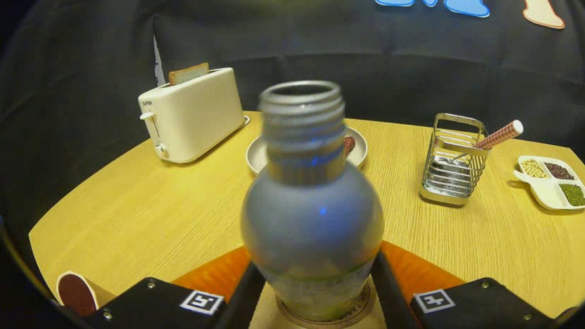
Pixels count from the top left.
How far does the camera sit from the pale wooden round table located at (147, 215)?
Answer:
12.4 in
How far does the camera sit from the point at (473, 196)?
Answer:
9.4 in
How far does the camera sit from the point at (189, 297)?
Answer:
3.0 in
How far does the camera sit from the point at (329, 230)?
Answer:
3.0 in
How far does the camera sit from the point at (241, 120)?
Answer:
21.7 in
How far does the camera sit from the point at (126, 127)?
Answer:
31.6 in
